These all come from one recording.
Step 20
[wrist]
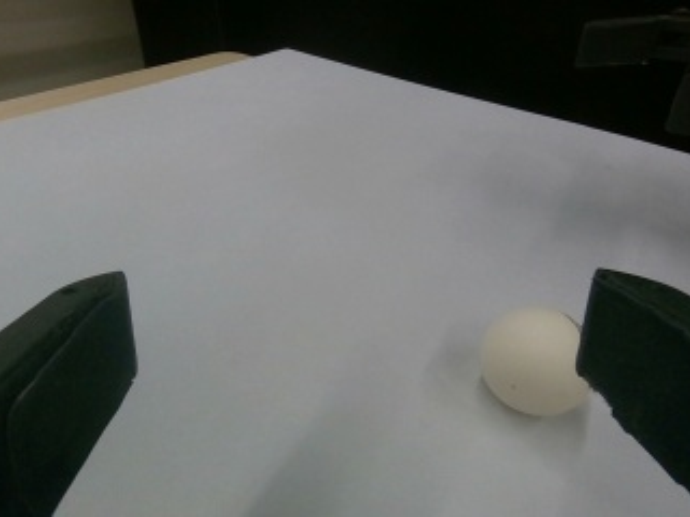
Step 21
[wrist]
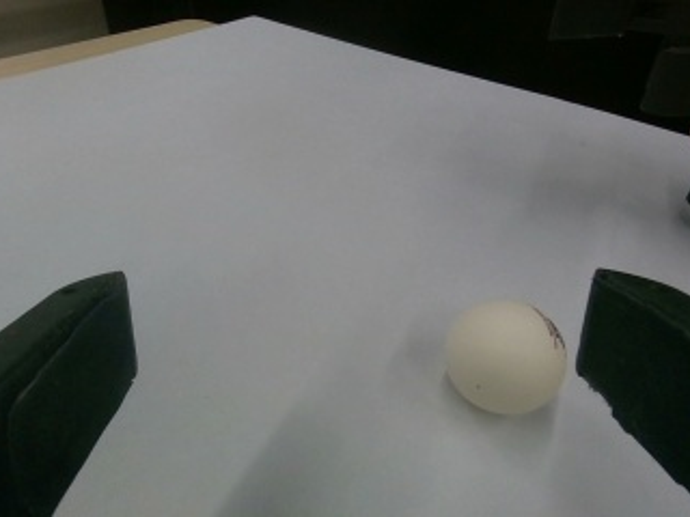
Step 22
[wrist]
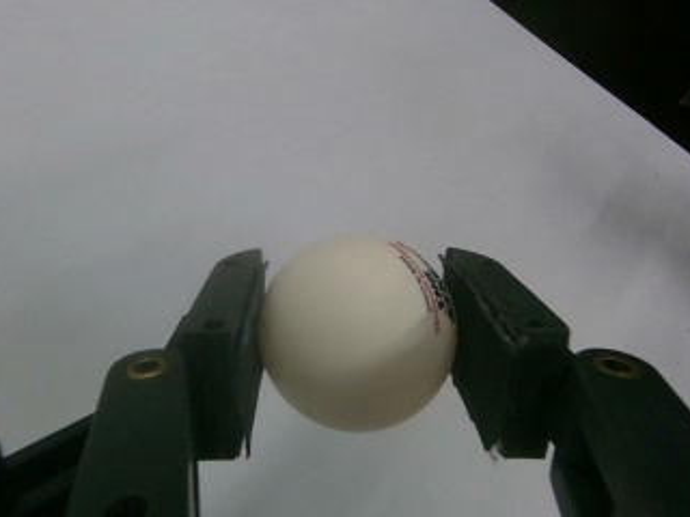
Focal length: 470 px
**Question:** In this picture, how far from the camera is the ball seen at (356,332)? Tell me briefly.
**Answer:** 7.1 centimetres, roughly.

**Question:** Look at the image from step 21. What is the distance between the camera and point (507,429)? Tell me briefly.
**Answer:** Depth: 17.2 centimetres.

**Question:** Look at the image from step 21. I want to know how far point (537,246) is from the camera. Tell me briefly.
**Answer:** Close to 26.2 centimetres.

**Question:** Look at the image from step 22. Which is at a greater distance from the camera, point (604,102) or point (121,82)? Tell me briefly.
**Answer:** Point (604,102) is further.

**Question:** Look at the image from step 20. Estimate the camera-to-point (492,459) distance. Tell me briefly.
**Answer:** Approximately 16.9 centimetres.

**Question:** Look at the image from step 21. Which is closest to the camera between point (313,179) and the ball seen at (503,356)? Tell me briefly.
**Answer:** Looks like the ball seen at (503,356).

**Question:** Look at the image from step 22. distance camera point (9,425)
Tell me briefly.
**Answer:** Point (9,425) sits about 15.4 centimetres away.

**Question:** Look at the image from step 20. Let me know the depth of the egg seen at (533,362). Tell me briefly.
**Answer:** It's about 16.7 centimetres away.

